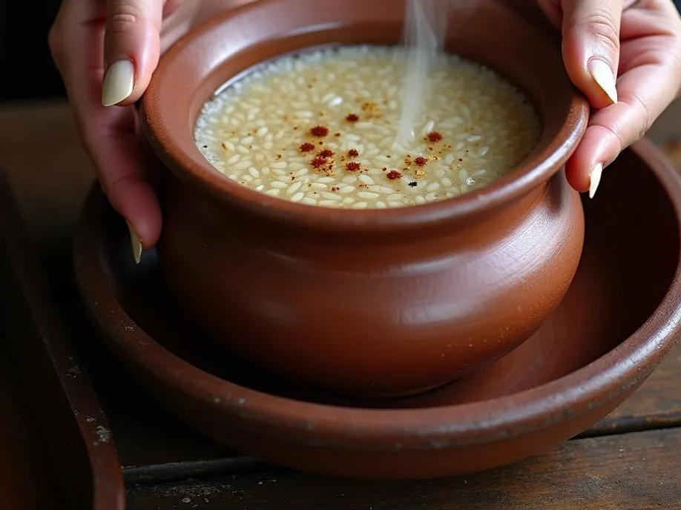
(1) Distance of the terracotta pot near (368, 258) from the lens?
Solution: 58.1cm
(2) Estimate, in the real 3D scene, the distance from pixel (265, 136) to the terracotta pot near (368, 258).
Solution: 10.7cm
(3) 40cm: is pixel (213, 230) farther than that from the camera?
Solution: yes
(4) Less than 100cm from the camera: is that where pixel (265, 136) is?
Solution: yes
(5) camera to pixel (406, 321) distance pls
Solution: 58.2cm
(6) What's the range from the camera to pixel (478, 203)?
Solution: 56.7cm
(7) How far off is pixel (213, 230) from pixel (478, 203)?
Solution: 11.4cm
